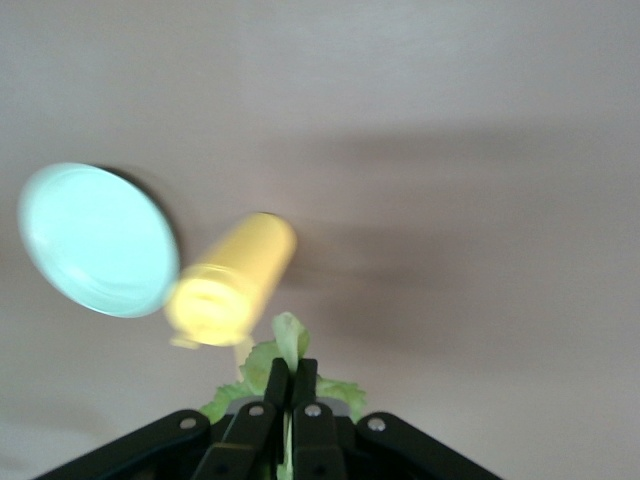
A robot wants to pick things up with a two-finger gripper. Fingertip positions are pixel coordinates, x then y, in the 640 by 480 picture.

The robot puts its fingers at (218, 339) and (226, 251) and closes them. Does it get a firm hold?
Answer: Yes

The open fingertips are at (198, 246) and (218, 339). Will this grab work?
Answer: Yes

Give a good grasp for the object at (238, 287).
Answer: [[179, 264], [261, 329]]

